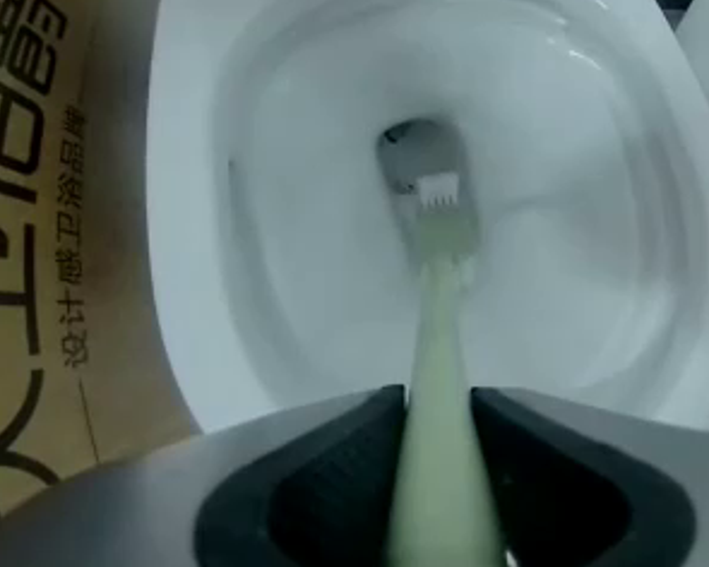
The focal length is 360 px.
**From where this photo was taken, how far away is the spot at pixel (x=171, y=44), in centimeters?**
18.7

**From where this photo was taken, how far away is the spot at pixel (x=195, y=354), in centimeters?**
17.7

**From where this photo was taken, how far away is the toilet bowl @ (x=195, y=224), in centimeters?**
18.1

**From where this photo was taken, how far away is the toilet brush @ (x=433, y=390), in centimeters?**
11.1

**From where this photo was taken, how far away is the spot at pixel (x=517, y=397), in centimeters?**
9.8

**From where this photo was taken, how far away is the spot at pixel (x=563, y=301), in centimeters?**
25.1

